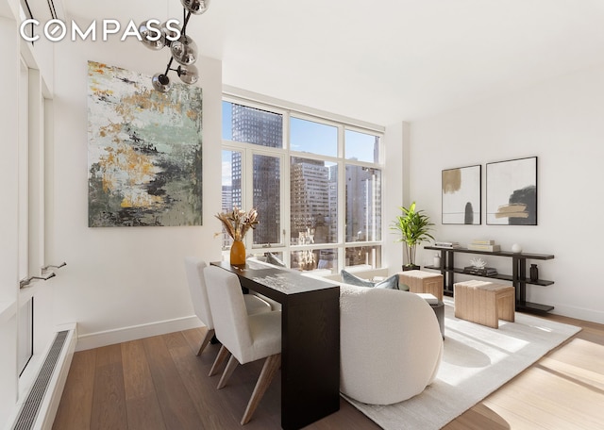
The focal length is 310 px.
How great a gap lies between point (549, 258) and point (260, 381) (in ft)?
12.7

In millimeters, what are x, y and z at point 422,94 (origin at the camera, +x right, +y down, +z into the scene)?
(1753, -1753, 4520)

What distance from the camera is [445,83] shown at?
4145 millimetres

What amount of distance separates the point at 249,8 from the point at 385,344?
2842 millimetres

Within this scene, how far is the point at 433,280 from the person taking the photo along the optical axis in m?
3.97

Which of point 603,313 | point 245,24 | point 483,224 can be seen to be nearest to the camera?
point 245,24

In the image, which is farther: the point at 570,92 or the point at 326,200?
the point at 326,200

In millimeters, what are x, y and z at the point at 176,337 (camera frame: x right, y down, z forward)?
(-1269, 1231, 3123)

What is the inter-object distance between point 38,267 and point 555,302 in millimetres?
5514

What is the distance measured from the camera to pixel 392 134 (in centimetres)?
588

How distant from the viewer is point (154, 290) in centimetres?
317

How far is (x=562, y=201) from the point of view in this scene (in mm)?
3898

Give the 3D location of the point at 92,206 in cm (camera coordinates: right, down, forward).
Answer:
(-193, -8, 286)

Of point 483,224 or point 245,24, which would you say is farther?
point 483,224

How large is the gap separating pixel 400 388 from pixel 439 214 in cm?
396

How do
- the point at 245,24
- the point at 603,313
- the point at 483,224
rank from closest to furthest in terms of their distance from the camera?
the point at 245,24 < the point at 603,313 < the point at 483,224

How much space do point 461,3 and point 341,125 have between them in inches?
116

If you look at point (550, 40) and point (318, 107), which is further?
point (318, 107)

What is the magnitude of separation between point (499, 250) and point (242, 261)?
3703 millimetres

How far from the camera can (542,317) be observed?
379 centimetres

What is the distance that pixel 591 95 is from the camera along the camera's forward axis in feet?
12.1

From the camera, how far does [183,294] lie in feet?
11.0

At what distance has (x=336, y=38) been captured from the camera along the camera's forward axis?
122 inches
